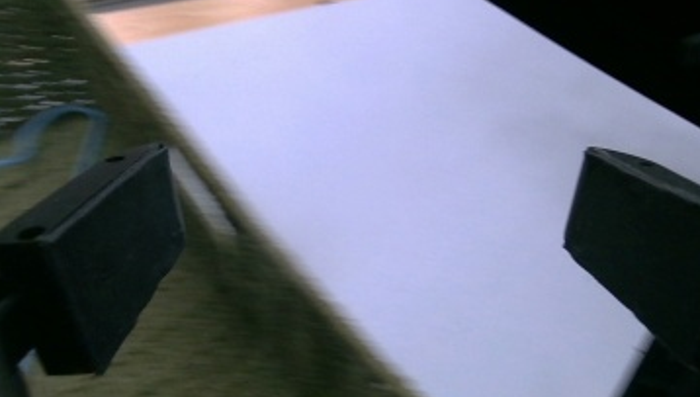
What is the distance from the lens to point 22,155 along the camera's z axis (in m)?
0.30

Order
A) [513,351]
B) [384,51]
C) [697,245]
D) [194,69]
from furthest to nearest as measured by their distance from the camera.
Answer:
[384,51] → [194,69] → [513,351] → [697,245]

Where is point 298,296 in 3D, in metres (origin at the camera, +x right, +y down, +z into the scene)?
(-0.021, 0.039, 0.169)

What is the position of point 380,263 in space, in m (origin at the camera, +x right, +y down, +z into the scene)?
(0.022, 0.048, 0.313)

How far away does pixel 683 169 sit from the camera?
48.5 centimetres

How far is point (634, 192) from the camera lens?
0.246ft

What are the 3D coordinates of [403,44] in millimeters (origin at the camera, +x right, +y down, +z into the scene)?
(67, -194, 534)

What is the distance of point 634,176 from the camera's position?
7.5cm

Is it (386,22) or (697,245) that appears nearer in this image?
(697,245)

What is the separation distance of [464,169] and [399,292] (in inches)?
6.22

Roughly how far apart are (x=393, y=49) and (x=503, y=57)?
160mm

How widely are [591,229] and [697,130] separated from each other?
24.86 inches

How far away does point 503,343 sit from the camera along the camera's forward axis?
29.0cm

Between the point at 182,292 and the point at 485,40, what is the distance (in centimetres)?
52.1

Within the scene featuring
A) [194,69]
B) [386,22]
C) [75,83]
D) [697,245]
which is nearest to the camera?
[697,245]

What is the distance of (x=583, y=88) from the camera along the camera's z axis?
1.843 feet

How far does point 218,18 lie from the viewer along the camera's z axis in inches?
20.35

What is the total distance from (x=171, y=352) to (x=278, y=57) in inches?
12.76

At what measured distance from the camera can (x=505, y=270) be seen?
332mm

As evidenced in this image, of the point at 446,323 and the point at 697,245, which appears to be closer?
the point at 697,245

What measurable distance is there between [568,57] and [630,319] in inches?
16.82

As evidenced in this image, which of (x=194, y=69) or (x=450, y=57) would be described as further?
(x=450, y=57)

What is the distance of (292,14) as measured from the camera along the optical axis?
522mm
